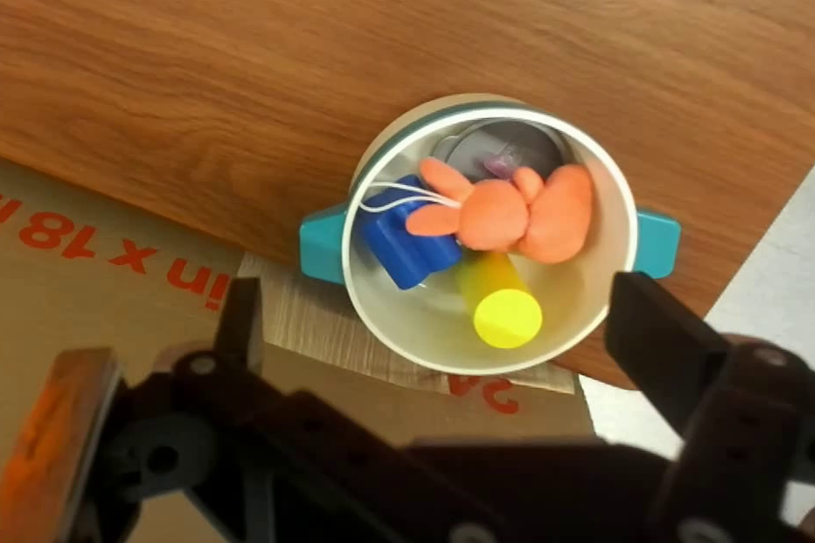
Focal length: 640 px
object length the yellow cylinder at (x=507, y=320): 4.7 centimetres
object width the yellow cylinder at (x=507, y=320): 2.8 centimetres
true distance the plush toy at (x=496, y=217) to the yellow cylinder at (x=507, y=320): 4.6 centimetres
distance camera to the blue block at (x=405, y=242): 29.8 centimetres
